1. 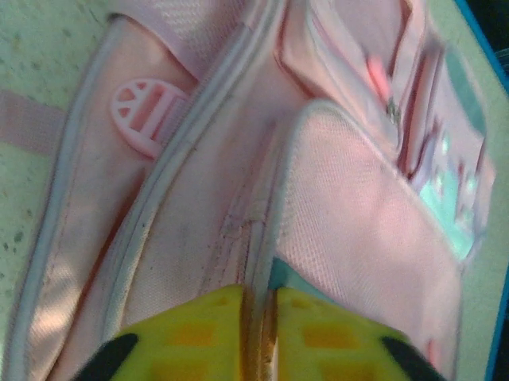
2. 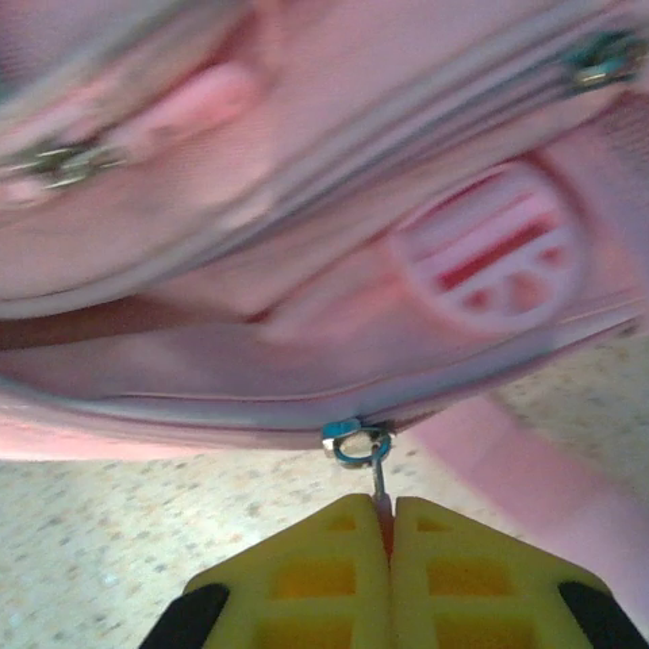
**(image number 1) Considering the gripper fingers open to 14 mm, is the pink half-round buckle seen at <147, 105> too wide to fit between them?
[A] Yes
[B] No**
[A] Yes

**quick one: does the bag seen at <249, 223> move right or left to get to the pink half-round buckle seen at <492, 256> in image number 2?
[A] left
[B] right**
[B] right

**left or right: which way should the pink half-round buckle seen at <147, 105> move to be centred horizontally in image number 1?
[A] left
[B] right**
[B] right

